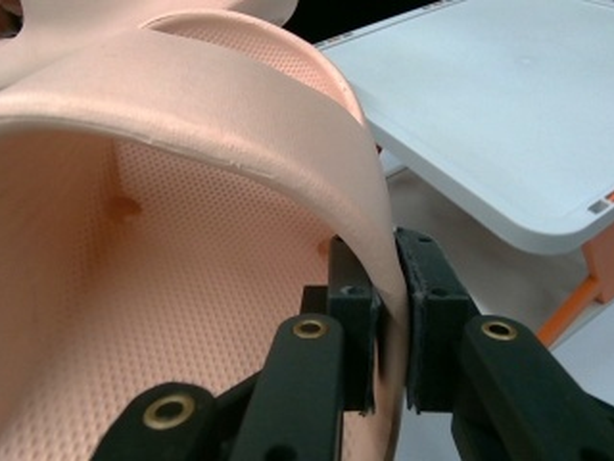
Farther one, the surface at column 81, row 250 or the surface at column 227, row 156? the surface at column 81, row 250
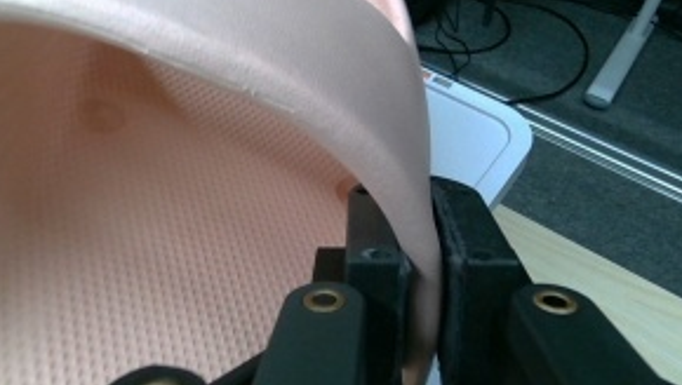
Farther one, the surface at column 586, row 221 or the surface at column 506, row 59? the surface at column 506, row 59
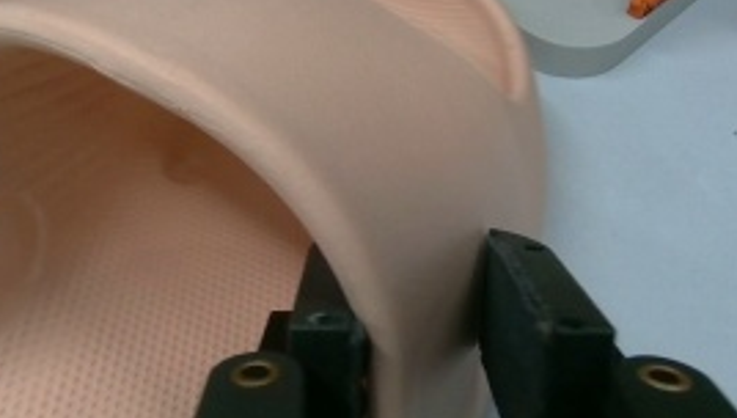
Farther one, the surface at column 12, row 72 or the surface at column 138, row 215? the surface at column 138, row 215
